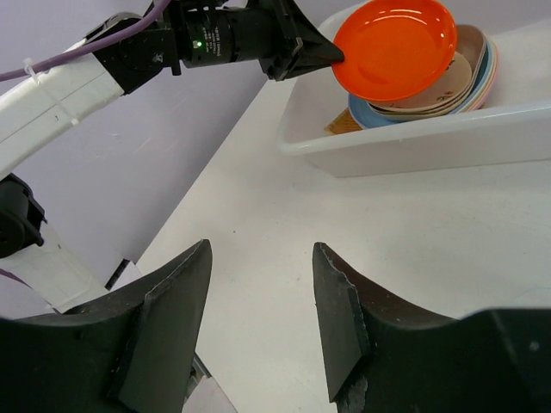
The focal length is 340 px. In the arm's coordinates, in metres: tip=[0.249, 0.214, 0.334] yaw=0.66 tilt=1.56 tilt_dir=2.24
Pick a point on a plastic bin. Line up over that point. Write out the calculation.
Plastic bin: pixel (510, 131)
Spot straight below the gripper: (441, 381)
Error right in the picture ≈ 0.150 m
Error up in the picture ≈ 0.205 m
Picture right, in the arm's axes = (cos(yaw), sin(yaw)) = (cos(0.66), sin(0.66)) = (0.790, 0.613)
Picture up, in the arm's axes = (-sin(yaw), cos(yaw)) = (-0.613, 0.790)
Move = error right · picture right + error up · picture up = 0.150 · (0.790, 0.613) + 0.205 · (-0.613, 0.790) = (-0.007, 0.254) m
New position = tip + move = (0.249, 0.214) + (-0.007, 0.254) = (0.242, 0.468) m
Length of the move = √((-0.007)² + 0.254²) = 0.254 m
Lined up to begin with (within 0.02 m)? 0.254 ≥ 0.02, so no
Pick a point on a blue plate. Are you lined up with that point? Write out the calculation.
Blue plate: pixel (366, 118)
Spot straight below the gripper: (441, 381)
Error right in the picture ≈ 0.011 m (measured in the arm's xy plane; from this camera angle, the point appears left of the landing spot)
Error up in the picture ≈ 0.337 m
Picture right, in the arm's axes = (cos(yaw), sin(yaw)) = (cos(0.66), sin(0.66)) = (0.790, 0.613)
Picture up, in the arm's axes = (-sin(yaw), cos(yaw)) = (-0.613, 0.790)
Move = error right · picture right + error up · picture up = 0.011 · (0.790, 0.613) + 0.337 · (-0.613, 0.790) = (-0.198, 0.273) m
New position = tip + move = (0.249, 0.214) + (-0.198, 0.273) = (0.051, 0.487) m
Length of the move = √((-0.198)² + 0.273²) = 0.337 m
Lined up (within 0.02 m)? 0.337 ≥ 0.02, so no
